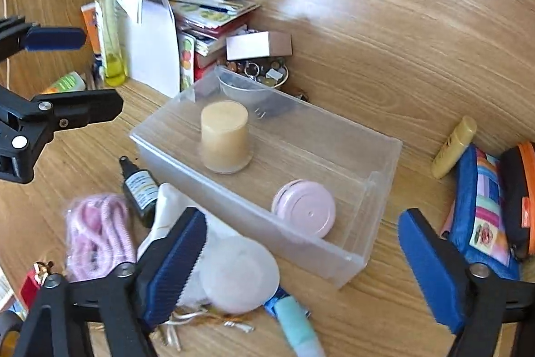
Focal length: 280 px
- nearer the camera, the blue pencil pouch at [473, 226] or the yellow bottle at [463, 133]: The blue pencil pouch.
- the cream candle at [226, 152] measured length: 0.08 m.
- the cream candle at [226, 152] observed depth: 0.30 m.
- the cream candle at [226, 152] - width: 0.05 m.
